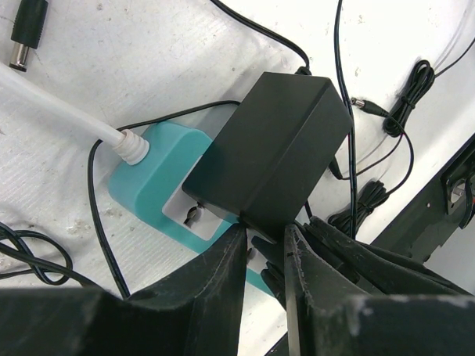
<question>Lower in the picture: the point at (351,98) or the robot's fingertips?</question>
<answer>The robot's fingertips are lower in the picture.</answer>
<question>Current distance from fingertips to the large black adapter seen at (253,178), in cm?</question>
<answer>It's 2.8 centimeters.</answer>
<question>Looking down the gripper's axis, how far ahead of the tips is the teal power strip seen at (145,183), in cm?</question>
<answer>1.3 centimeters more.</answer>
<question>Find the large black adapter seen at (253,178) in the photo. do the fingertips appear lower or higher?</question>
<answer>In the photo, the fingertips appear lower than the large black adapter seen at (253,178).</answer>
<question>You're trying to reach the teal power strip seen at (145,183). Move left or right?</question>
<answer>Pretty sure it's left.</answer>
